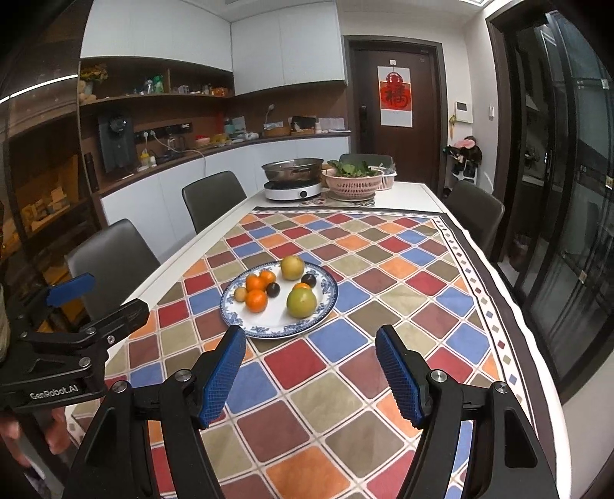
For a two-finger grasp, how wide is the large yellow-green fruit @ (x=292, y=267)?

About 4.6 cm

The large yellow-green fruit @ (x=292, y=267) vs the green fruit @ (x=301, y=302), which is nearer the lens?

The green fruit

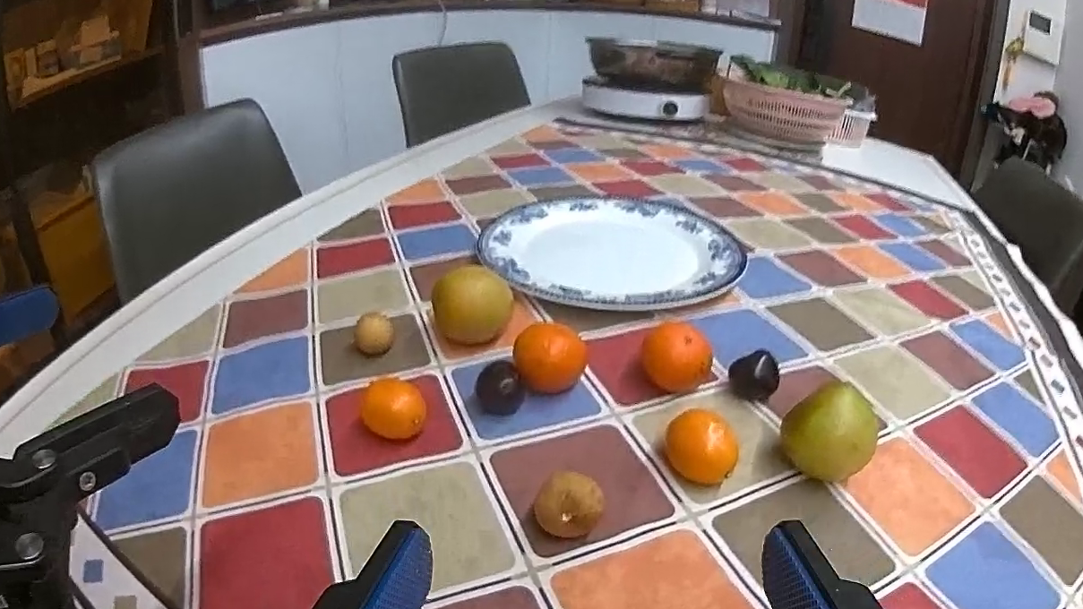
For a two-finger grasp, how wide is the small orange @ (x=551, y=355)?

About 3.9 cm

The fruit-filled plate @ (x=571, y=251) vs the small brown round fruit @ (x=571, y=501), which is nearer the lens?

The small brown round fruit

